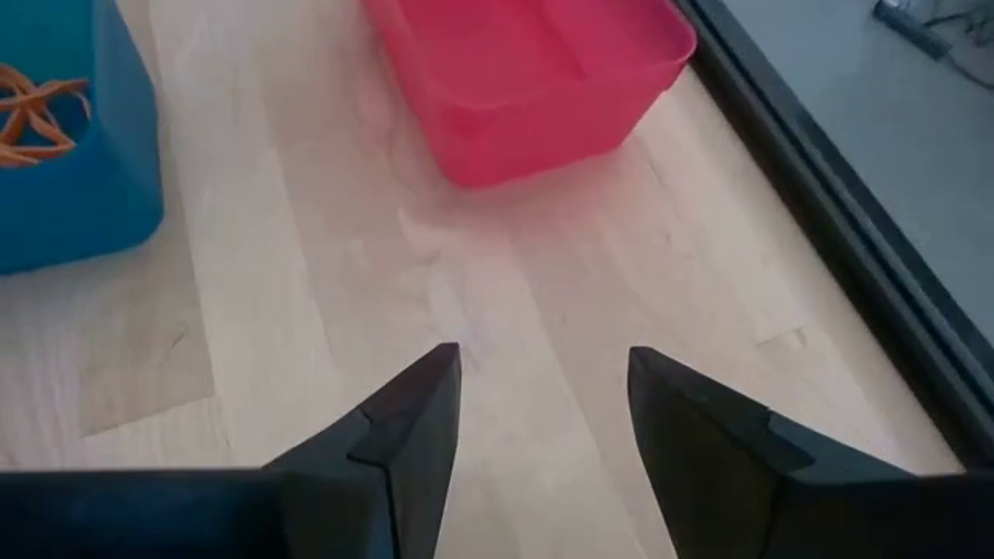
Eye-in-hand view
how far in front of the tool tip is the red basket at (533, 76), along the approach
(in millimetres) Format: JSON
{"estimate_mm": 224}
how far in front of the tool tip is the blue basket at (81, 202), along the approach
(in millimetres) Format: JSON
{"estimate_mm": 90}
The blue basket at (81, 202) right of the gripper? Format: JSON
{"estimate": false}
